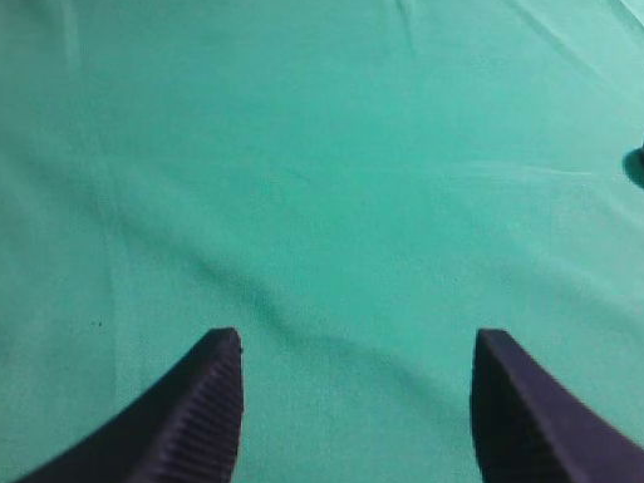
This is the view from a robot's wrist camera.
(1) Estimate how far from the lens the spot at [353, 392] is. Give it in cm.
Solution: Approx. 23.4 cm.
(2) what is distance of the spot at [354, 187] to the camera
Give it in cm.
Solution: Approx. 32.5 cm.
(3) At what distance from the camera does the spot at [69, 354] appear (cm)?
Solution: Approx. 24.4 cm.
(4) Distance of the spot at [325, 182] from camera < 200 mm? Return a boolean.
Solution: False
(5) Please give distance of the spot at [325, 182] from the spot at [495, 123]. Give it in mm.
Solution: Approx. 122 mm.
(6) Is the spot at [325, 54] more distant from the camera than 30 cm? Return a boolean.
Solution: True
